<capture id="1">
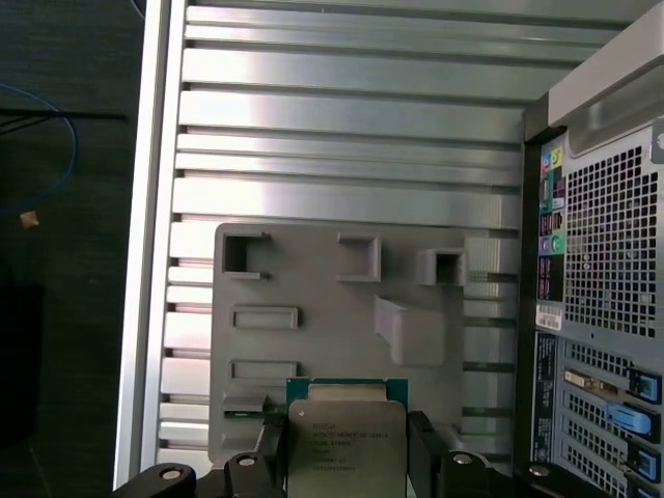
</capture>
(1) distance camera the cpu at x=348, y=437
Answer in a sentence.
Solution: The depth is 0.142 metres.
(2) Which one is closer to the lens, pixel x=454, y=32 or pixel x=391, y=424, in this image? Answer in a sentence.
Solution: The nearer one is pixel x=391, y=424.
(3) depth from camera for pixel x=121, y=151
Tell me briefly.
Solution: Roughly 1.210 metres.
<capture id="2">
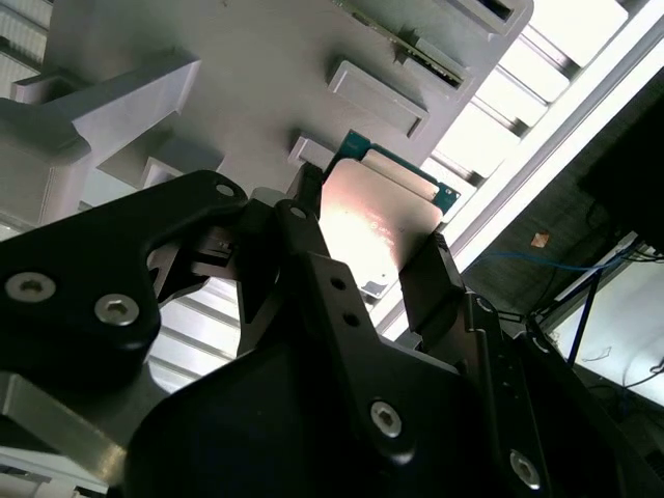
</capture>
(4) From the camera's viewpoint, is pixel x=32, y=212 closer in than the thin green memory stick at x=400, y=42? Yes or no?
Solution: Yes.
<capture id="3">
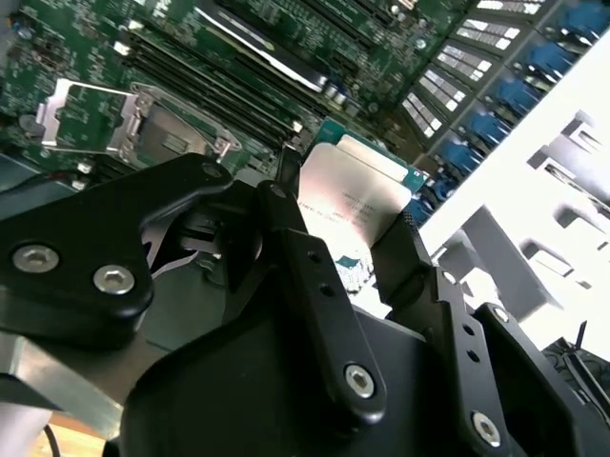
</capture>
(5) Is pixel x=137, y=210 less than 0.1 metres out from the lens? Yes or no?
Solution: Yes.
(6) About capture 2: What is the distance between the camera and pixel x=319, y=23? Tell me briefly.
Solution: 0.214 metres or so.
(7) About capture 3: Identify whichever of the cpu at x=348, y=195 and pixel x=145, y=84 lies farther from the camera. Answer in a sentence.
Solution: Pixel x=145, y=84 is more distant.
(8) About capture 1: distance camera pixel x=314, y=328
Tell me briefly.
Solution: 0.354 metres.
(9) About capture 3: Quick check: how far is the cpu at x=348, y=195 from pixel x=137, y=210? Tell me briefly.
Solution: ~0.081 metres
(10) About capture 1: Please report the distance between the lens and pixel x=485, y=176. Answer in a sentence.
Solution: I'd estimate 0.368 metres.
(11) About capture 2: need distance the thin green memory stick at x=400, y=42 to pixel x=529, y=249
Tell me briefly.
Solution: approx 1.236 metres
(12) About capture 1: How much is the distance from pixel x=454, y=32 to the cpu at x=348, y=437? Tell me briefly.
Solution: Around 0.368 metres, point to point.
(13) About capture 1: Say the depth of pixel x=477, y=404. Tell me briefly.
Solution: Approximately 0.361 metres.
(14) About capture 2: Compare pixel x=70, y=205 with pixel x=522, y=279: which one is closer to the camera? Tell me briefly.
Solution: Going with pixel x=70, y=205.
